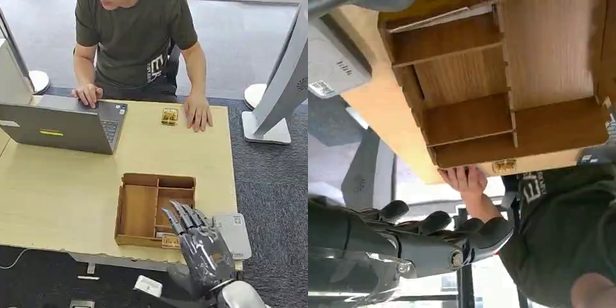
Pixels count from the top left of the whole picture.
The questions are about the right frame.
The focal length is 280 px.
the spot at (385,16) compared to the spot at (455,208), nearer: spot at (385,16)
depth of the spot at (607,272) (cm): 82.0
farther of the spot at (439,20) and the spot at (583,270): spot at (583,270)
